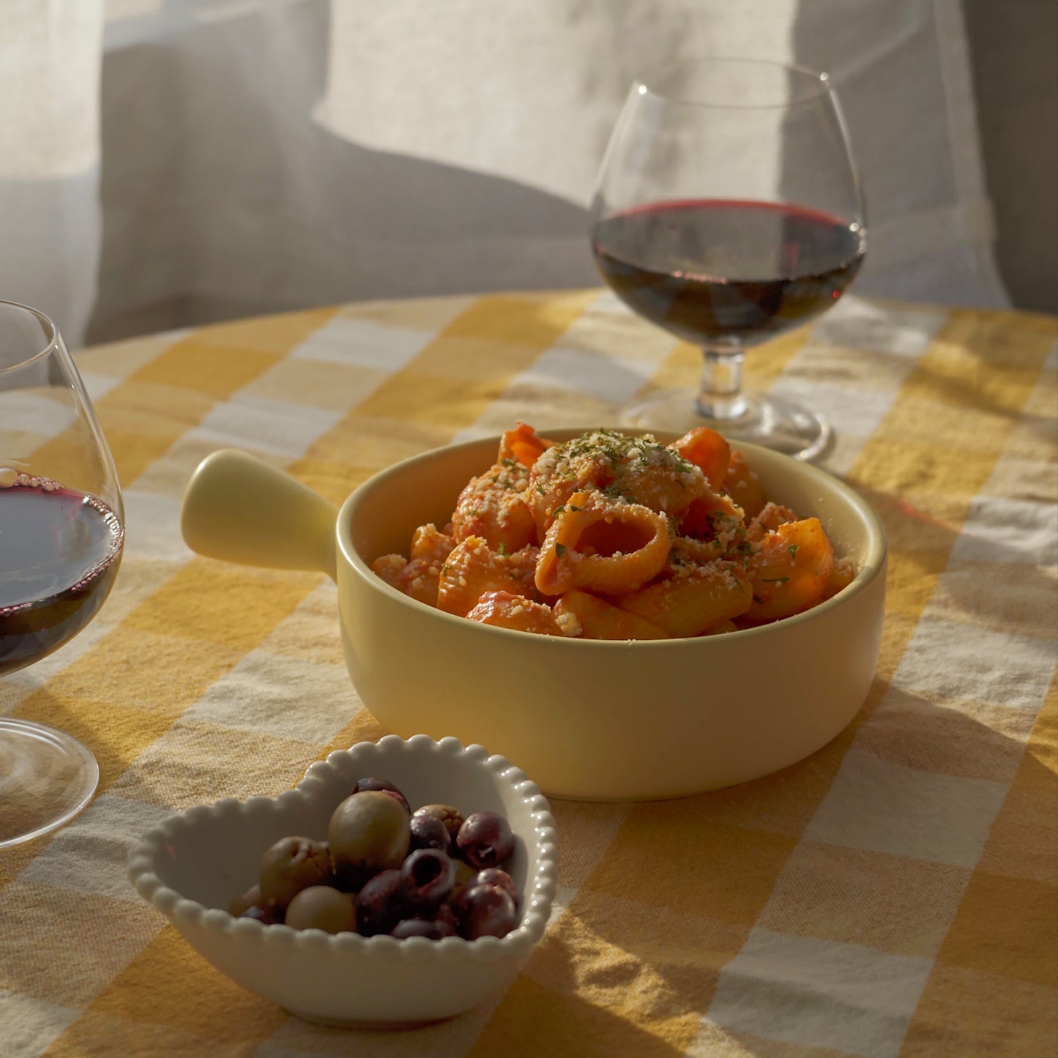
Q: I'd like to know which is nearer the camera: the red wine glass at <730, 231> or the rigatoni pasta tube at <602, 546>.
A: the rigatoni pasta tube
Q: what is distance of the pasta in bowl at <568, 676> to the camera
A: about 535 millimeters
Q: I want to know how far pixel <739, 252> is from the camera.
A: about 778 millimeters
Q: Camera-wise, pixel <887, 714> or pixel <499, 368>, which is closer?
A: pixel <887, 714>
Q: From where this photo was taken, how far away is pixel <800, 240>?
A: about 785 millimeters
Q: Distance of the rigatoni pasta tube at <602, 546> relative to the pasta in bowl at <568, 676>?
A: about 50 millimeters
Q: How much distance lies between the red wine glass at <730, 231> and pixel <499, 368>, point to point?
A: about 133 millimeters
